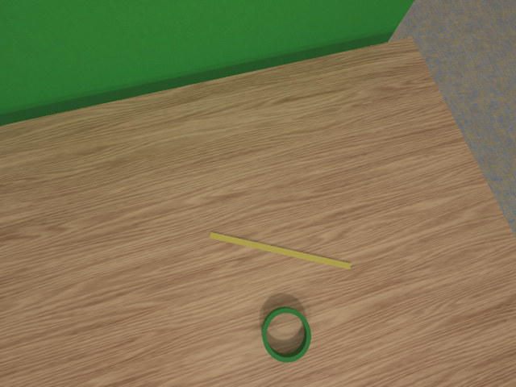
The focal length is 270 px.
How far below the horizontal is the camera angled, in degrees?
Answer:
75
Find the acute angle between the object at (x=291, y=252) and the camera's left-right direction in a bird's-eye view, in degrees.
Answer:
12
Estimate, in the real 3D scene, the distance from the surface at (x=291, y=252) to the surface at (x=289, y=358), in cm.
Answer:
19.2
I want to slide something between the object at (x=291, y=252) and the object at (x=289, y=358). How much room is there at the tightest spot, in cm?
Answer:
9.8
